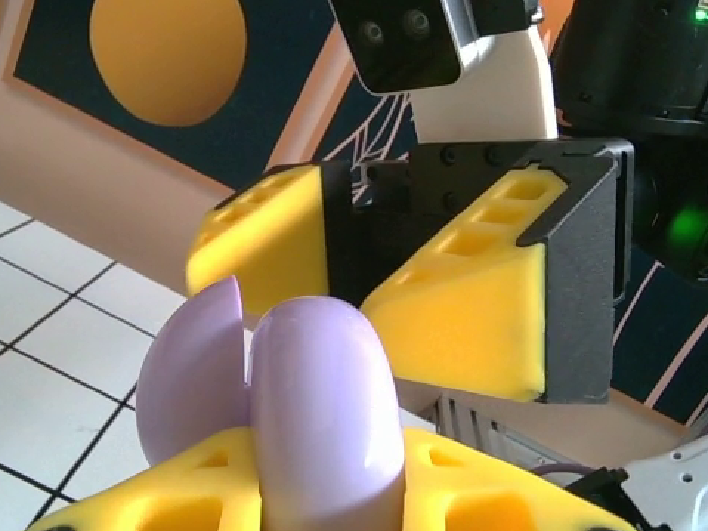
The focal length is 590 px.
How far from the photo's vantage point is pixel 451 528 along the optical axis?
7.1 cm

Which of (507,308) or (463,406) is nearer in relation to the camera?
(507,308)

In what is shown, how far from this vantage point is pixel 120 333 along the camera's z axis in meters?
0.527

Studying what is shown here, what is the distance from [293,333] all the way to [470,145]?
0.393ft

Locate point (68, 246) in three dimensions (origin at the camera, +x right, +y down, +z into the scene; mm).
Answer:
(-304, -20, 604)

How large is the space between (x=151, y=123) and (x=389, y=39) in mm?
547

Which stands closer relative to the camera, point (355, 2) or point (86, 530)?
point (86, 530)

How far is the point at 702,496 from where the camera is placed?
14.77 inches

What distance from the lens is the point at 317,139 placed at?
646 millimetres

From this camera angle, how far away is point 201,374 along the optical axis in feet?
0.307

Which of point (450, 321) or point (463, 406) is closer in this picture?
point (450, 321)

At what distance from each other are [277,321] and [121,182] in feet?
2.137

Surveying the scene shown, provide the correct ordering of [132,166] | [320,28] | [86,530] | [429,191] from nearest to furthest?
[86,530]
[429,191]
[320,28]
[132,166]

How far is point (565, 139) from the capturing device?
0.163m

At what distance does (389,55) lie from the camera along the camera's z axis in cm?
17.1

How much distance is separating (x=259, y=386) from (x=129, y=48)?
64.6cm

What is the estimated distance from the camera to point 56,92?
643mm

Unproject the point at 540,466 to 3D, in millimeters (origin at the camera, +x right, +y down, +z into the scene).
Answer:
(214, 232, 691)

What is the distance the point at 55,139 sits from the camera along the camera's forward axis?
661 millimetres

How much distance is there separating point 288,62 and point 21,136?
1.091ft

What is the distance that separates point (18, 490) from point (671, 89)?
15.84 inches

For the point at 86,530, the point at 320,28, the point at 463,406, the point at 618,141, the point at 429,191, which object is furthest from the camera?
the point at 463,406

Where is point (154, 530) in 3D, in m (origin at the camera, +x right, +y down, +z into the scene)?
(-0.024, 0.031, 0.069)
